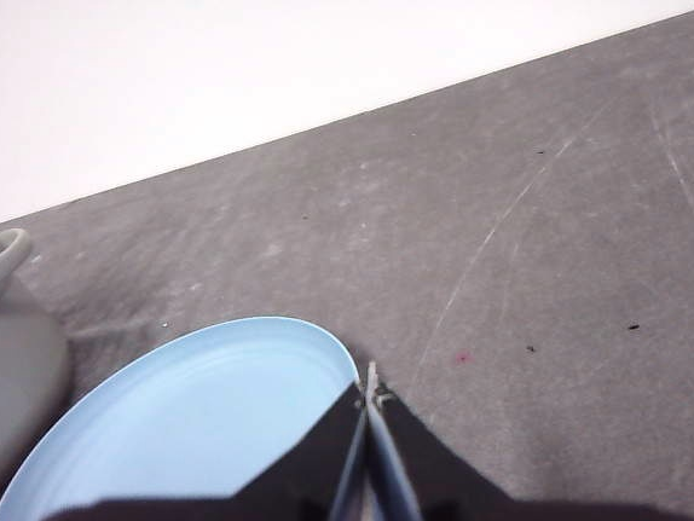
need to line the fingers up with the plate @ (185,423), which way, left or right?

Left.

What distance along the pointing axis separates the jaws from the plate?

15.4 centimeters.

Find the gripper-frame vertical offset from the pointing axis to the plate.

11.7 centimeters down.

